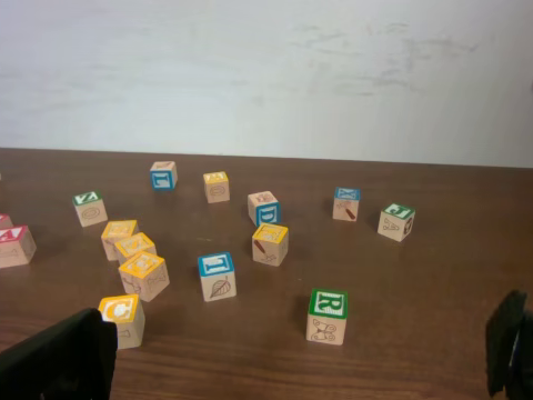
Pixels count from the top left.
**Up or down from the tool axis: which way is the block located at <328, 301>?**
Move down.

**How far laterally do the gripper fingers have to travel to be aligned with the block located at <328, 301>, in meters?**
0.036 m right, roughly.

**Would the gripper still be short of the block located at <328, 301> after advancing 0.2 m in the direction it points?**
no

